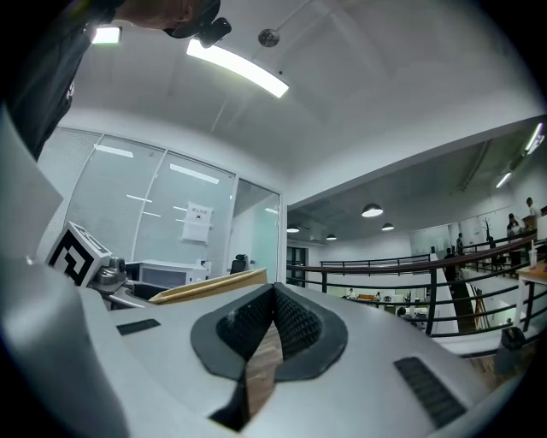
Distance of the spot at (x=179, y=267) from the lens? In meters, please. The spot at (x=179, y=267) sits about 0.67 m away.
Is the distance from the camera to the spot at (x=336, y=258) smaller than the distance from the camera to the spot at (x=255, y=162)? Return a boolean. false
What is the distance between the camera and the spot at (x=341, y=110)? In meters, please. The camera is 1.88 m from the spot at (x=341, y=110).
